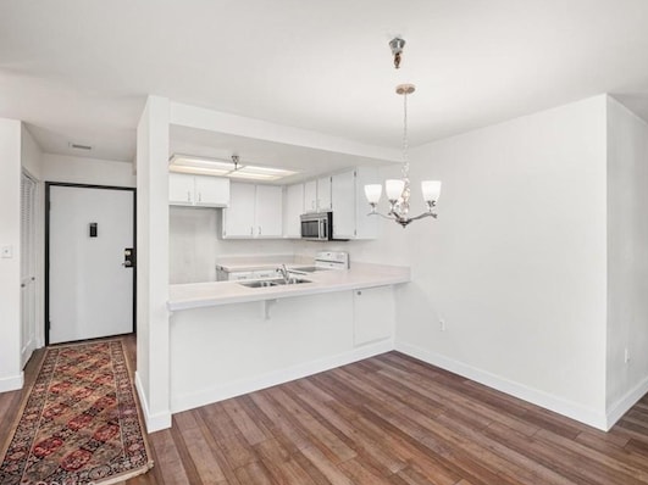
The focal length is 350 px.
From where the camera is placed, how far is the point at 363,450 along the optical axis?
237cm

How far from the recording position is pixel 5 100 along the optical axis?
2.75m

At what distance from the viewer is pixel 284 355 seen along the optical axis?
3.49m

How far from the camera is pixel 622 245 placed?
276 cm

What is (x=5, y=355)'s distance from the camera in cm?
327

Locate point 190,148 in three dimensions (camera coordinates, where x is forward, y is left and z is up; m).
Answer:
(3.53, 1.31, 0.94)

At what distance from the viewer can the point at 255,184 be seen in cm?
558

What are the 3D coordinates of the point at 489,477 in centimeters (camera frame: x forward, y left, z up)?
(210, -99, -140)

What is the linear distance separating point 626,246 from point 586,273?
0.53 m

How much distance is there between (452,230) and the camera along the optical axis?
143 inches

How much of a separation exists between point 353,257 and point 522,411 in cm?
266

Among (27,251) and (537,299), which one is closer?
(537,299)

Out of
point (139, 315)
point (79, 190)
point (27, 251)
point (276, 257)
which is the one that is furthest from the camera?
point (276, 257)

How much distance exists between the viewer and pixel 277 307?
3436 mm

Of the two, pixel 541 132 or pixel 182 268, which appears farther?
pixel 182 268

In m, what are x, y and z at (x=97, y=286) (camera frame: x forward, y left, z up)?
(4.73, 2.98, -0.58)

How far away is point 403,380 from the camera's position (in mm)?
3473

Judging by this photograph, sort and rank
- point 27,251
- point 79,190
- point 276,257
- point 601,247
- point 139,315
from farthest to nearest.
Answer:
point 276,257 → point 79,190 → point 27,251 → point 139,315 → point 601,247

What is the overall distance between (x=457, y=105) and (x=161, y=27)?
2098 mm

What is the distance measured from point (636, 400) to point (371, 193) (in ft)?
9.69

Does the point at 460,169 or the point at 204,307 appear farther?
the point at 460,169

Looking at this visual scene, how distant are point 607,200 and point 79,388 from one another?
183 inches

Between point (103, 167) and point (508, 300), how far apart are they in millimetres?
5111
